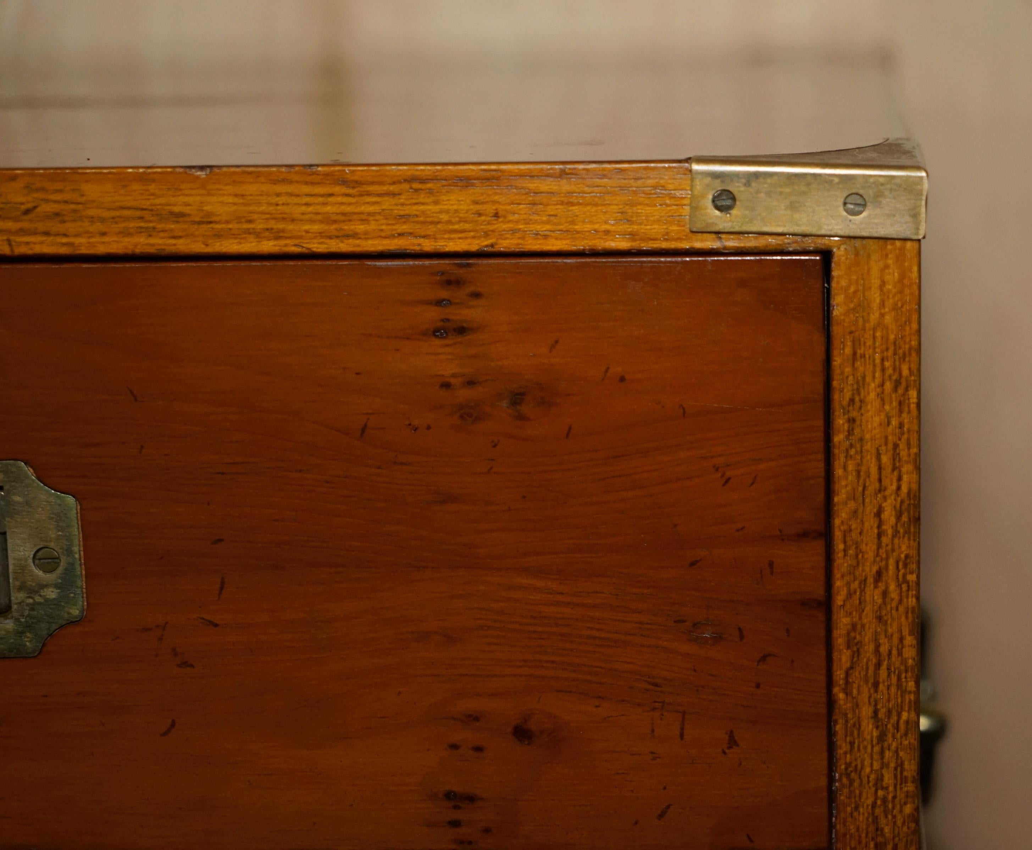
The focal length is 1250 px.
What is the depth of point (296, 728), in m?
0.294
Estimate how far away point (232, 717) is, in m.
0.295
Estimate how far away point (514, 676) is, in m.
0.292
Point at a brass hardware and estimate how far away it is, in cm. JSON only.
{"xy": [814, 193], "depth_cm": 27.8}
